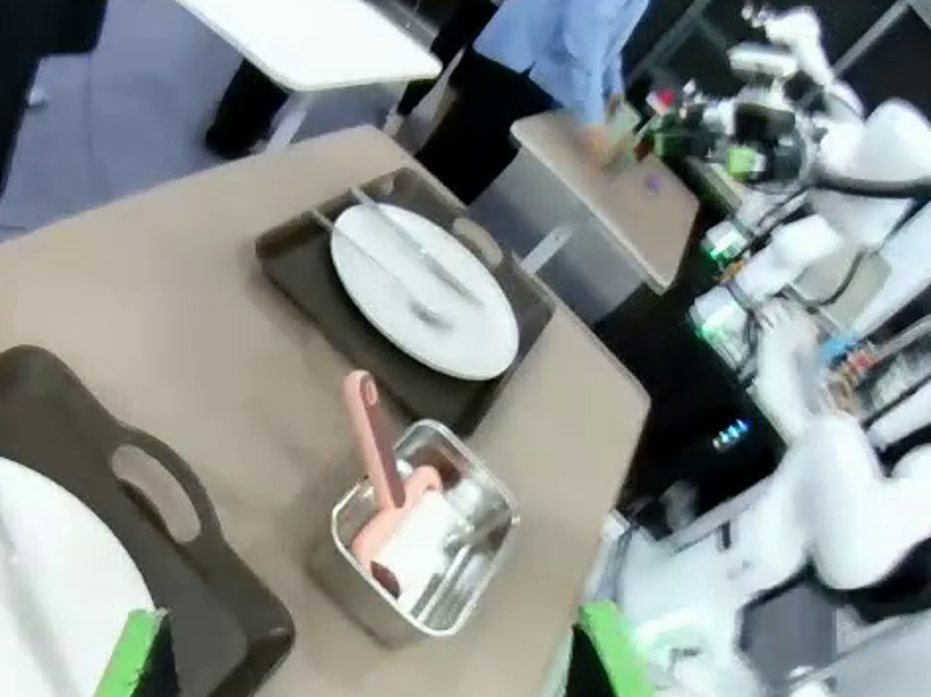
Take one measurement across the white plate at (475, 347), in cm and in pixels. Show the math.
Physical span ≈ 25.7 cm
Edge pixels: (345, 211), (505, 371)
Span in the image = √((505 - 345)² + (371 - 211)²) = 226 px
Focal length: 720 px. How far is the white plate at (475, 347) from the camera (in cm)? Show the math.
Depth = focal length · physical span / span in the image = 720 · 25.7 / 226 = 81.9 cm
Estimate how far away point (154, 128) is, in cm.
218.2
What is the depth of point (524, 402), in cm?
82.1
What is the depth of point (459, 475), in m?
0.634
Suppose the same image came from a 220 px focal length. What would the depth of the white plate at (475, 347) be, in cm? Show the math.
Depth = focal length · physical span / span in the image = 220 · 25.7 / 226 = 25.0 cm
